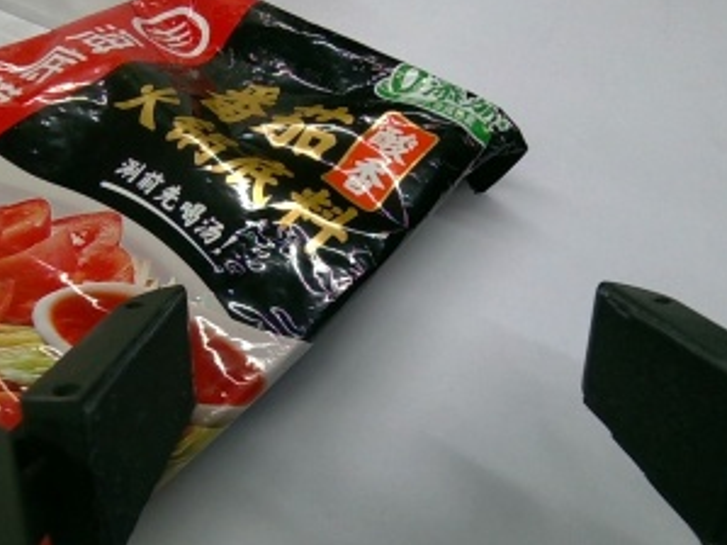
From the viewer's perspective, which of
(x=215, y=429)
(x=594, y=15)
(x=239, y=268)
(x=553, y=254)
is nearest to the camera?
(x=215, y=429)

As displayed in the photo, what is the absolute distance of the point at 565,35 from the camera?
0.828 feet

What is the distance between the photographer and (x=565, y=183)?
0.611 feet

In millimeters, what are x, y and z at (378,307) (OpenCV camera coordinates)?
(4, 10, 147)

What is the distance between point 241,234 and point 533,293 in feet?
0.28

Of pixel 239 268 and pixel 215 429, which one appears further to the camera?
pixel 239 268

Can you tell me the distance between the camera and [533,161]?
19.2 centimetres

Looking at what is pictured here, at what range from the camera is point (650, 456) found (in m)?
0.08

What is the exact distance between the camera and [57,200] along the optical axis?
4.89 inches

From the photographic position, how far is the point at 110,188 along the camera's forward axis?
126mm

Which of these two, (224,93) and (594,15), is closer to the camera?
(224,93)

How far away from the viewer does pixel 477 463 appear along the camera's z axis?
123 mm

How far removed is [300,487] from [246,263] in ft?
0.17

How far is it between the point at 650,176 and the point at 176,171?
0.531 feet

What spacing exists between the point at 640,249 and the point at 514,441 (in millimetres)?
82

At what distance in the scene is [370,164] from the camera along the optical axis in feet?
0.45

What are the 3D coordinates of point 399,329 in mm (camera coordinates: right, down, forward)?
(10, 15, 143)

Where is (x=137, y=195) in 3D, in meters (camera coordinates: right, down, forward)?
(-0.054, -0.018, 0.125)

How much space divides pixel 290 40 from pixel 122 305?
123 millimetres

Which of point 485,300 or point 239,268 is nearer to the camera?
point 239,268

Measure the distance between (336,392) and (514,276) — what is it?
0.213ft

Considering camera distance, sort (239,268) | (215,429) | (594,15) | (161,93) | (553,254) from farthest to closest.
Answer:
(594,15), (553,254), (161,93), (239,268), (215,429)

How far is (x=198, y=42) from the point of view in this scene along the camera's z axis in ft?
0.58
